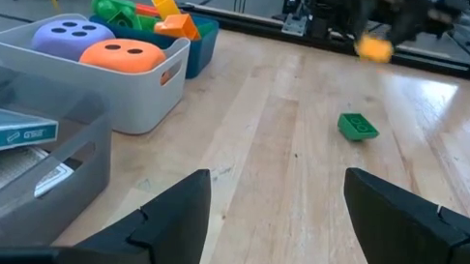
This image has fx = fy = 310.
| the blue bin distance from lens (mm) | 498 |
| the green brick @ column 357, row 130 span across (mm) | 47 |
